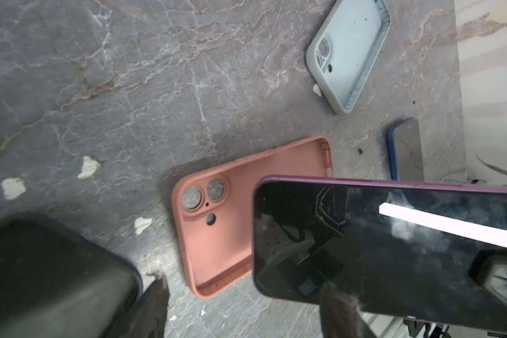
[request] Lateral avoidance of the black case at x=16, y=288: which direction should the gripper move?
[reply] right
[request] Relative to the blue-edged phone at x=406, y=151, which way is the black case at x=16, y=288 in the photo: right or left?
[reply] left
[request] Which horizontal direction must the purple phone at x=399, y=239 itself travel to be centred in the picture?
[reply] left
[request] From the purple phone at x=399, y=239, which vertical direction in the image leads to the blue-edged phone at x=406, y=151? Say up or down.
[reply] up
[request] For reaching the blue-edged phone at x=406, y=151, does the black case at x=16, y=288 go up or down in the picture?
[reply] up
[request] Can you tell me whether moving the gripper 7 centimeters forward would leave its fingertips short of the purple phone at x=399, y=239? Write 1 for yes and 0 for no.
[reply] 0
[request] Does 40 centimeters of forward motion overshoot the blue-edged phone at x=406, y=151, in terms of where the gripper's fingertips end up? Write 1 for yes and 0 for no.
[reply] 1
